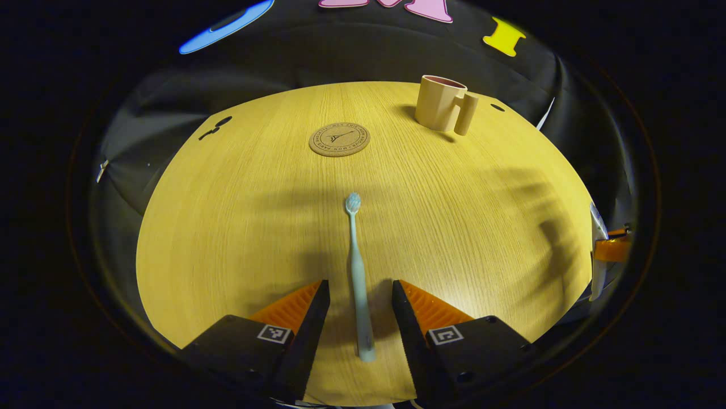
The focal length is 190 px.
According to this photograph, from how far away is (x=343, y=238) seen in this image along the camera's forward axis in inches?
5.95

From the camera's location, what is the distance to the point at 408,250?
0.479 feet

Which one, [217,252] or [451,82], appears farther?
[451,82]

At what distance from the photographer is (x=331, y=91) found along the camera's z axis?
1.134 ft

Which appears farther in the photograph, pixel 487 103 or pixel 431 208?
pixel 487 103

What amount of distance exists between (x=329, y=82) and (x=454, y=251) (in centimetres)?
54.0

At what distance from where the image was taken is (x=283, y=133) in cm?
24.1

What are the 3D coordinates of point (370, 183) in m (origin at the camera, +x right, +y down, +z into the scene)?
(0.008, -0.030, 0.185)

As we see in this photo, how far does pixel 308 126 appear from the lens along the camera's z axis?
0.25 meters

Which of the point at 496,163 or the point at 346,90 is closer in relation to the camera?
the point at 496,163

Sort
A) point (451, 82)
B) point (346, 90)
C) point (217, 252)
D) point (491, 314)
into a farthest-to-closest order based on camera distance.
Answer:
point (346, 90) → point (451, 82) → point (217, 252) → point (491, 314)

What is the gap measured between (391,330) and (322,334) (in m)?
0.05

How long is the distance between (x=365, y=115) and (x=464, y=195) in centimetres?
21.7

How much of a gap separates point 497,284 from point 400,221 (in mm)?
122

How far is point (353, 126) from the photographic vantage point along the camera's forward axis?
0.25m

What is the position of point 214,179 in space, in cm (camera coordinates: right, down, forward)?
(-20.7, -4.7, 18.9)

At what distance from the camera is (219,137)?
0.25 metres

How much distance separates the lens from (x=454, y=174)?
0.643 feet

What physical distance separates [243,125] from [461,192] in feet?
1.30

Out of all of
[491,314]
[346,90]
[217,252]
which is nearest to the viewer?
[491,314]

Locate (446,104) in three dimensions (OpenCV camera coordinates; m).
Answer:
(0.122, -0.173, 0.203)

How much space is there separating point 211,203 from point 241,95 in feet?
1.39

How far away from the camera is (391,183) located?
18.5 cm
